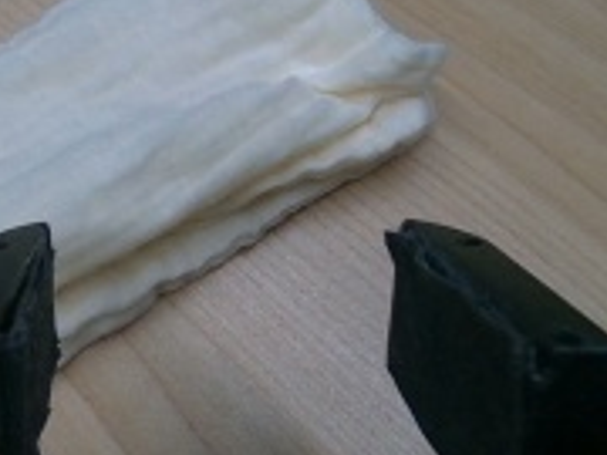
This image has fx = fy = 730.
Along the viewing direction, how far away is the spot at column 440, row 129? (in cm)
The spot at column 440, row 129 sits about 17.5 centimeters away.

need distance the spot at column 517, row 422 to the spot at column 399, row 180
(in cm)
It comes to 9.5 centimeters.

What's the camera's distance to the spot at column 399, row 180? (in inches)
Estimated at 6.5 inches.

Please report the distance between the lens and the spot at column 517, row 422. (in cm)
Maybe 7.6 centimeters.

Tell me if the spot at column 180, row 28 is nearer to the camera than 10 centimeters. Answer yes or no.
no

